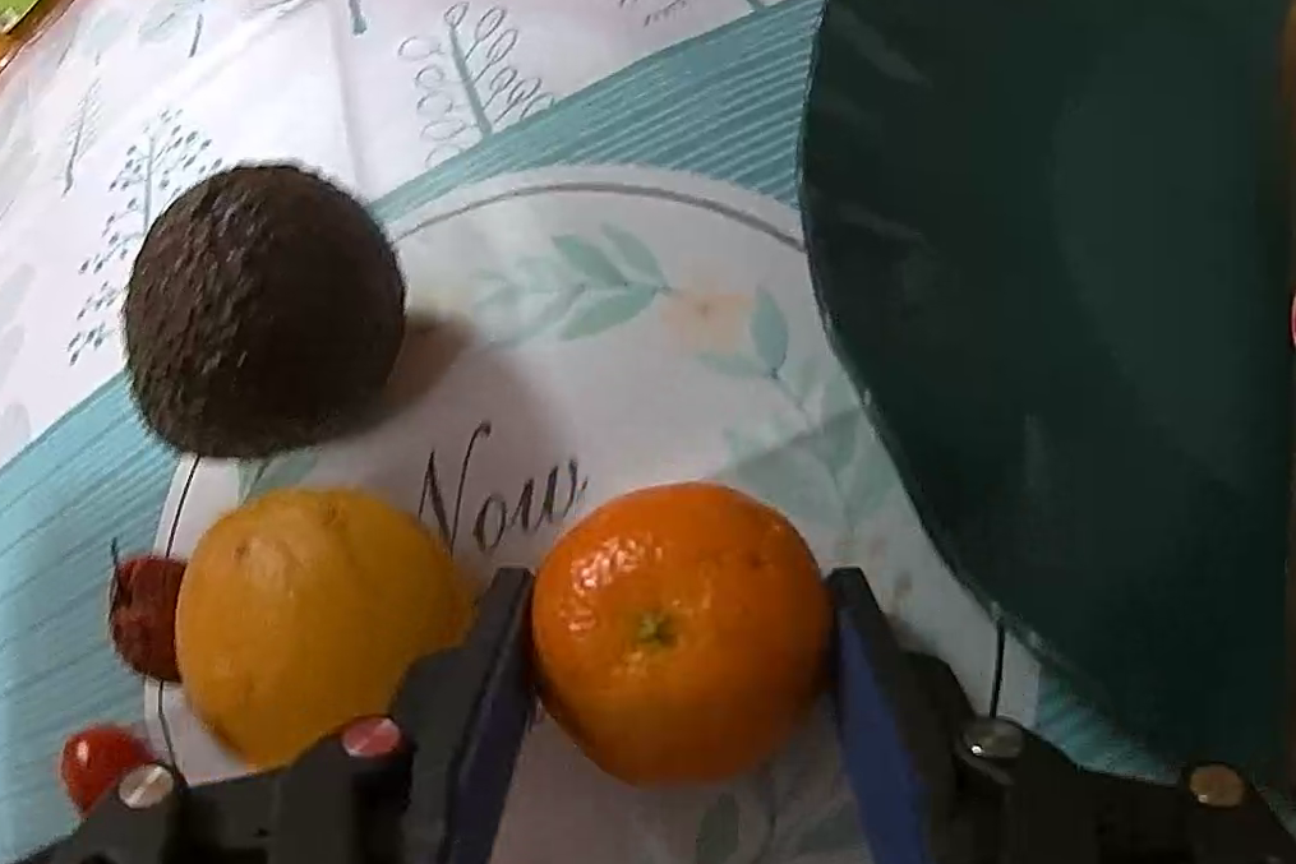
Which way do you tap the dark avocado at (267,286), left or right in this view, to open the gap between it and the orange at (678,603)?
left
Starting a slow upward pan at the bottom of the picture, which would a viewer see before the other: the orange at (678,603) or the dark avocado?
the orange
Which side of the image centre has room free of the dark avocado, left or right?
right
